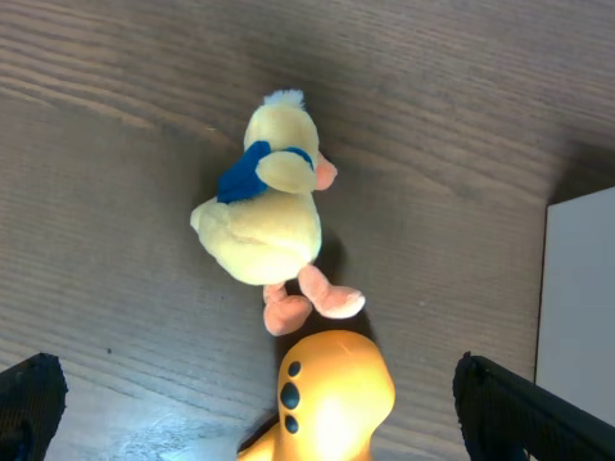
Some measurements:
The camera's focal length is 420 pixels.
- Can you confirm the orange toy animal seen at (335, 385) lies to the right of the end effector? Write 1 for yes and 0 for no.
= 1
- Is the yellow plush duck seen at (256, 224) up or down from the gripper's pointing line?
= down
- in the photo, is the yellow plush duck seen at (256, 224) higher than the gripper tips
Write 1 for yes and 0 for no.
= 1
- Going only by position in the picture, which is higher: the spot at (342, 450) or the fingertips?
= the fingertips
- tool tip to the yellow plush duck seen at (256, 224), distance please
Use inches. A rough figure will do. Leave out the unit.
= 5
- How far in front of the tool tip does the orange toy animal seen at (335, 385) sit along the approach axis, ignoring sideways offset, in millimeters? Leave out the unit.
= 90
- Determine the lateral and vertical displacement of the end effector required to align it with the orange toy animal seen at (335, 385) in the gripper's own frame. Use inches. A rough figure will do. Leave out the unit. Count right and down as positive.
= [2, 4]
